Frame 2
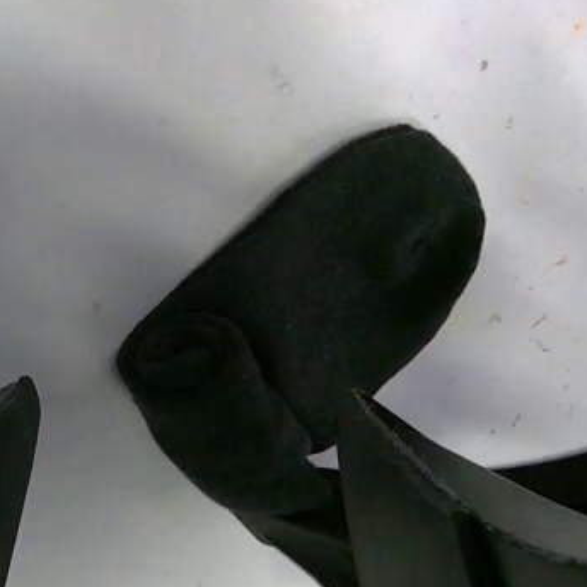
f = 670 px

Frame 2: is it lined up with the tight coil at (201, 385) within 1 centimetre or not no
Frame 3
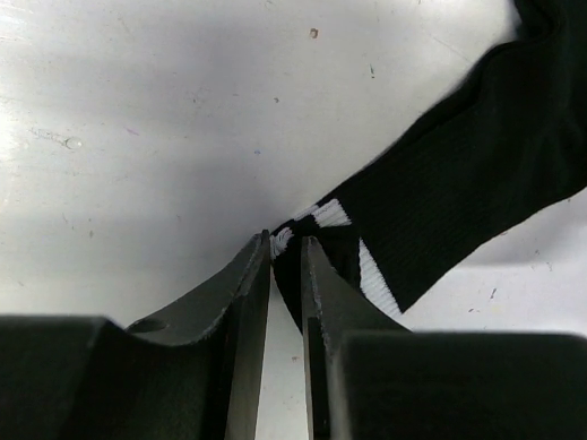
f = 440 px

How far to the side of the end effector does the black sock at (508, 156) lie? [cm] right by 9.2
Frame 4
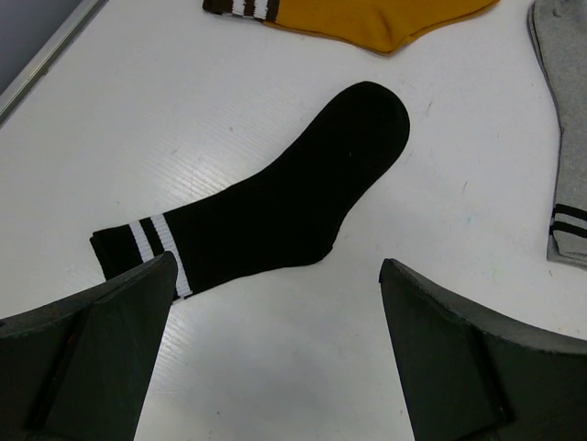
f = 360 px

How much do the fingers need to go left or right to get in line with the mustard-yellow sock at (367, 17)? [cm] right by 7.5
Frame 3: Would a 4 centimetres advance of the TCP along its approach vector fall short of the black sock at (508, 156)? yes
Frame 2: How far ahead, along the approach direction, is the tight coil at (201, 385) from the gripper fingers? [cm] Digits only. 2.1
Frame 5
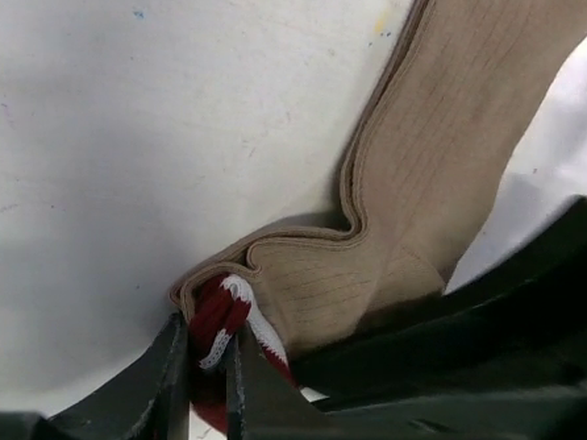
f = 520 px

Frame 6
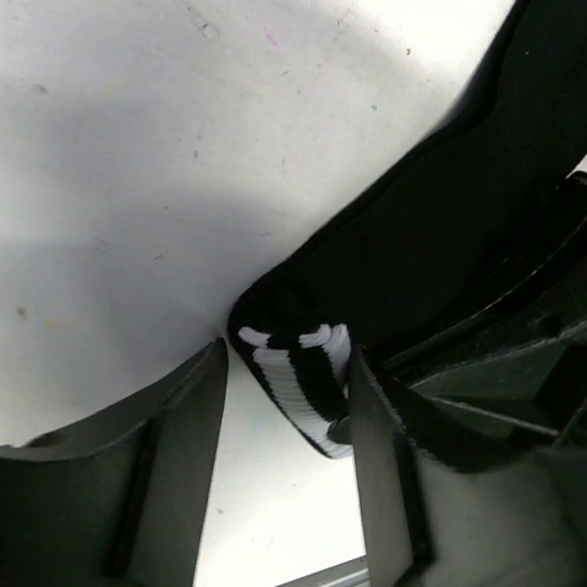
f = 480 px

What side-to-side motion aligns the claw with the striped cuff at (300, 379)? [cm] right by 0.5
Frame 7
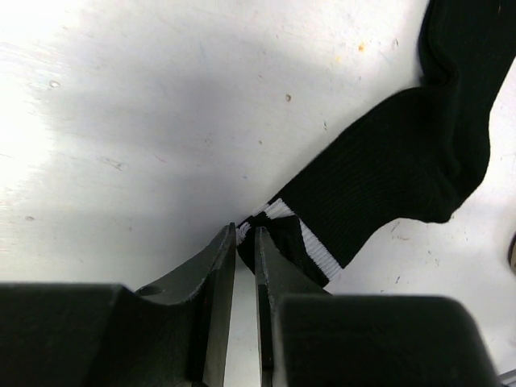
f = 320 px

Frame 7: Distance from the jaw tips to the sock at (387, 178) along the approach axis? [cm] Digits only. 3.8
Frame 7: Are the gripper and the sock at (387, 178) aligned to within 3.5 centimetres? no
